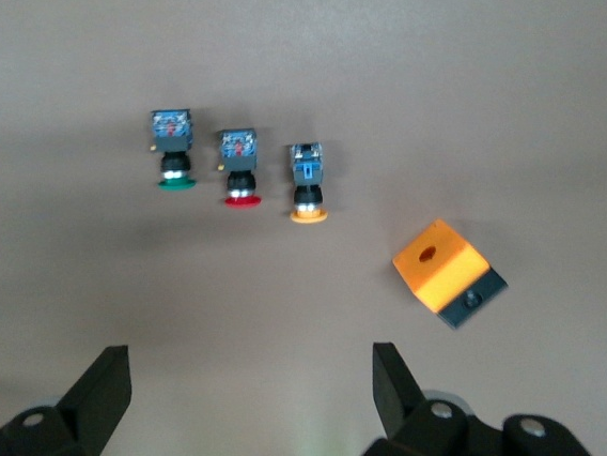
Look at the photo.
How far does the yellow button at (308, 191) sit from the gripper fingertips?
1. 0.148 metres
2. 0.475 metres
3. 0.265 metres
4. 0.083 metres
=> 3
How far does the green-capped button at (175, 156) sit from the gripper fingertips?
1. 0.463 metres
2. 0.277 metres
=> 2
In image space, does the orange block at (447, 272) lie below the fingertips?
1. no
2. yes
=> 1
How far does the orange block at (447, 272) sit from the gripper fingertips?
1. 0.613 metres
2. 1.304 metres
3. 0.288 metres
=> 3
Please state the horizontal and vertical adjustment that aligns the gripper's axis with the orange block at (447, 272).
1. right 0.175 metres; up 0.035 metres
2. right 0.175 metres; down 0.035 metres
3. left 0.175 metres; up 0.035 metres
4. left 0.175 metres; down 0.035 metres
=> 2
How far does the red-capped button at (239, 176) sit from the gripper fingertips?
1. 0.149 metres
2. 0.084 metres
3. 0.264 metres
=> 3
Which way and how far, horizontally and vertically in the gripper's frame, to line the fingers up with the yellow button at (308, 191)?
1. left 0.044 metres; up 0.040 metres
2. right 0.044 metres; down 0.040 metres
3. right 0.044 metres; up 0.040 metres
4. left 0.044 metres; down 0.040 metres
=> 3
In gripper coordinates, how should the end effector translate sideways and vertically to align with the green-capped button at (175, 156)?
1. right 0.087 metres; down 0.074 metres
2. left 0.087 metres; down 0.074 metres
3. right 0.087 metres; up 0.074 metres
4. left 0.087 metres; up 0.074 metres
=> 4
